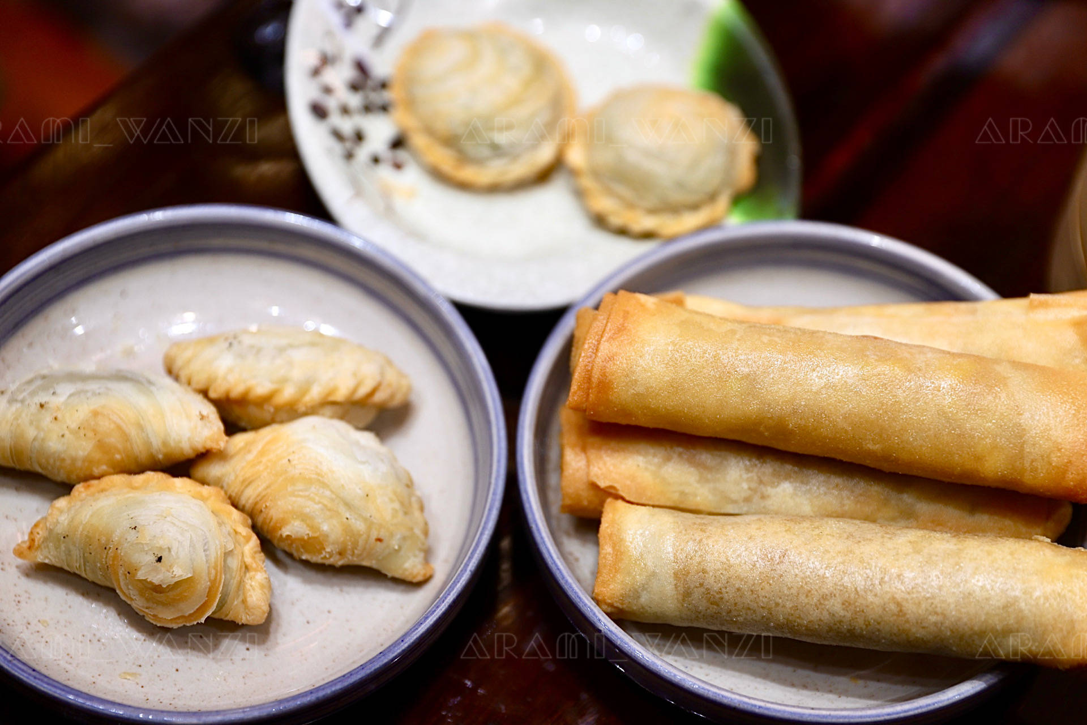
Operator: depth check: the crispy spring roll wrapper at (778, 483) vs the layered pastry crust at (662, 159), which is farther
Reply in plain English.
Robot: Between the crispy spring roll wrapper at (778, 483) and the layered pastry crust at (662, 159), the more distant from the lens is the layered pastry crust.
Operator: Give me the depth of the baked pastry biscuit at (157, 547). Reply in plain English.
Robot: From the lens, the baked pastry biscuit at (157, 547) is about 291 millimeters away.
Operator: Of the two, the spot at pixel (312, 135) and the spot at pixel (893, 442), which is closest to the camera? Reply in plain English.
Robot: Of the spot at pixel (312, 135) and the spot at pixel (893, 442), the shallower in depth is the spot at pixel (893, 442).
